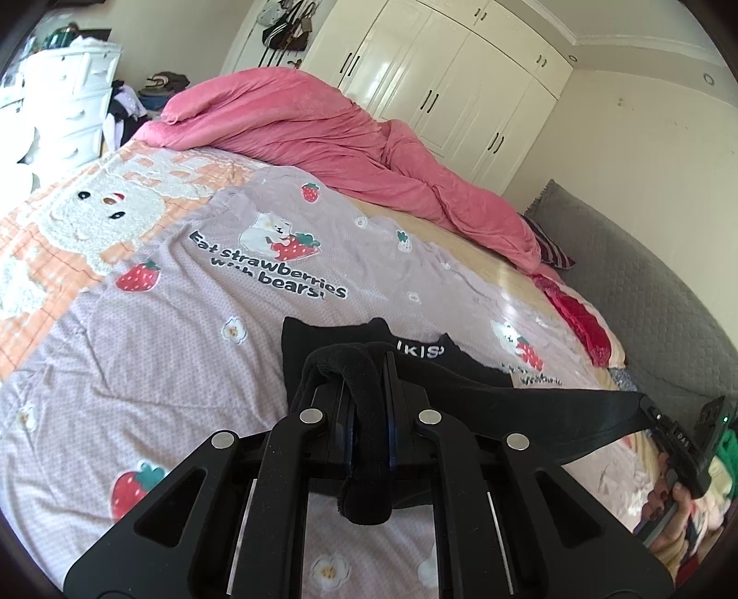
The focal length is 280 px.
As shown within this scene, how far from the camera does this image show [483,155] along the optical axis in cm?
244.7

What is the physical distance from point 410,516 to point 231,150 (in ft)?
3.272

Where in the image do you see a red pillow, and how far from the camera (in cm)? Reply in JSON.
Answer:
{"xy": [576, 322], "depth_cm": 100.2}

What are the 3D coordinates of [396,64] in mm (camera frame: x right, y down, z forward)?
(243, -2005, 1884)

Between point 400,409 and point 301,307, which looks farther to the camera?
point 301,307

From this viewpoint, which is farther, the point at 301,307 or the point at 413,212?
the point at 413,212

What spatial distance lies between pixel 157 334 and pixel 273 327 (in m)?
0.145

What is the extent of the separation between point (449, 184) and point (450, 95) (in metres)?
1.737

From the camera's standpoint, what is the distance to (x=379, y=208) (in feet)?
3.169

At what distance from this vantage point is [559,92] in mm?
1925

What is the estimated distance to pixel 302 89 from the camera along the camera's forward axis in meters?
0.695

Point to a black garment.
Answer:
[322, 340]

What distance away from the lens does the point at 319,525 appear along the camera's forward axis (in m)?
0.178

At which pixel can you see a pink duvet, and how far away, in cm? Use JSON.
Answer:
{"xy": [322, 143], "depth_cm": 87.5}

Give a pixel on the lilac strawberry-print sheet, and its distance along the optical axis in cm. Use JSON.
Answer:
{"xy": [185, 359], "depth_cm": 24.1}

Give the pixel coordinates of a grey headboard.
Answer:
[645,295]

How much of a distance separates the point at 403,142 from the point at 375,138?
0.430 ft

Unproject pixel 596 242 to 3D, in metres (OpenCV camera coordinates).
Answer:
(1.441, -0.323, 1.354)

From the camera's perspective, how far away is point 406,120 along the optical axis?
7.368ft

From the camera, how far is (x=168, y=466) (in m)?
0.152

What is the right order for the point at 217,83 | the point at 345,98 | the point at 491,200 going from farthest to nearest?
the point at 491,200, the point at 345,98, the point at 217,83

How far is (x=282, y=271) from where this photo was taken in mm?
421
